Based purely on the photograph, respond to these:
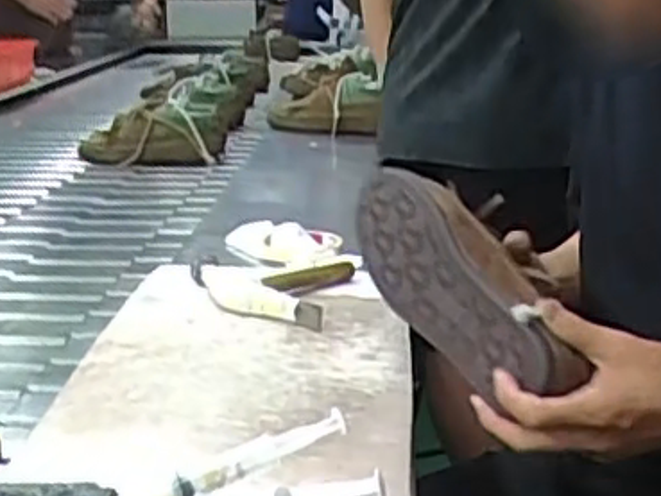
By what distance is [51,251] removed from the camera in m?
1.34

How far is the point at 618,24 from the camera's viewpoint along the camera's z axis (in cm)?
82.9

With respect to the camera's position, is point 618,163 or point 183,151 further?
point 183,151

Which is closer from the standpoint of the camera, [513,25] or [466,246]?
[466,246]

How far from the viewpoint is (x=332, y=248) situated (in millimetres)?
1116

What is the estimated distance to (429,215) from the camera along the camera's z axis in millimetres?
778

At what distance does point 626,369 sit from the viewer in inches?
26.20

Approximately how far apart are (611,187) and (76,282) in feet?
2.08

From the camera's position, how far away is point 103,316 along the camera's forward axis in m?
1.08

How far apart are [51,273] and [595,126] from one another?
0.71 meters

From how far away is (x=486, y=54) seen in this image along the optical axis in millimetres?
1452

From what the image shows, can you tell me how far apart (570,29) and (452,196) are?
0.16 m

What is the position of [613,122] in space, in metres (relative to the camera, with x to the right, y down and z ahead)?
(0.218, -0.096, 0.798)

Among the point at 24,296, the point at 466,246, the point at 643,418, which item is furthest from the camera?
the point at 24,296

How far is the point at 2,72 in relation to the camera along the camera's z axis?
263.0 cm

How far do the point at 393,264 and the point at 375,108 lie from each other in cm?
119.2

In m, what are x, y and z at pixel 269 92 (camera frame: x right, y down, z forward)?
(-0.167, -0.428, 2.859)

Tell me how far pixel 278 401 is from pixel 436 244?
164mm

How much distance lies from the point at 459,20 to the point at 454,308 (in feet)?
2.88

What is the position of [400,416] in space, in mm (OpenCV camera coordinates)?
(49, 117, 716)

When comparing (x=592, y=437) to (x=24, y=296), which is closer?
(x=592, y=437)

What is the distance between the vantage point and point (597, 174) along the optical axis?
2.837 ft

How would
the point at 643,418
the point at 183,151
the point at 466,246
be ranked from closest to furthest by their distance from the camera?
1. the point at 643,418
2. the point at 466,246
3. the point at 183,151
